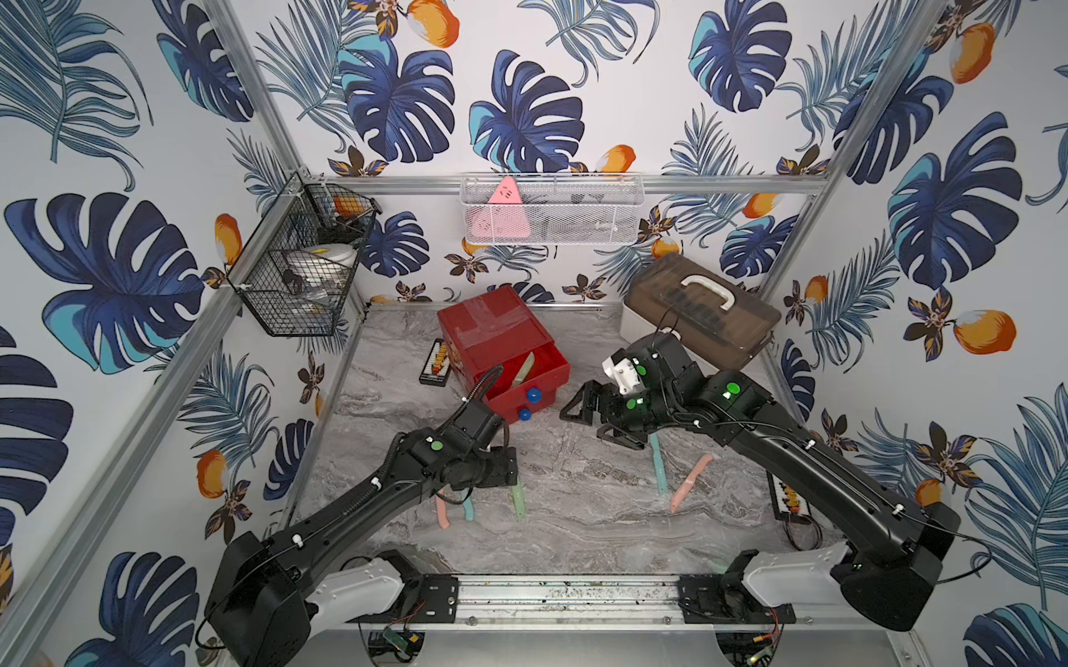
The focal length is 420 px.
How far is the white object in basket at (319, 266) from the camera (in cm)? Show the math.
Opposite edges: (286, 266), (352, 266)
Actual size ≈ 12.8 cm
Size in pixels = 352 - 286 = 66 px
Distance = focal length * actual size / size in pixels = 420 * 12.8 / 66 = 81.5 cm
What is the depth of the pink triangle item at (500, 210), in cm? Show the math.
Opposite edges: (500, 183), (500, 238)
Actual size ≈ 11.6 cm
Size in pixels = 238 - 183 = 55 px
Distance = focal length * actual size / size in pixels = 420 * 11.6 / 55 = 88.6 cm
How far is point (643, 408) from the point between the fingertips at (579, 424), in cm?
14.5
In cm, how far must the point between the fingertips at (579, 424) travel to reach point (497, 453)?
15.3
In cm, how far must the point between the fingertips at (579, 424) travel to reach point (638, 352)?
20.8
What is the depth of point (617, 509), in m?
0.87
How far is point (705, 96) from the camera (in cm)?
82.9
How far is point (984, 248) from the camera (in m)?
0.62
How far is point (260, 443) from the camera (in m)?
0.83
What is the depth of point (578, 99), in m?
0.83
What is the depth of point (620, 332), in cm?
114.5
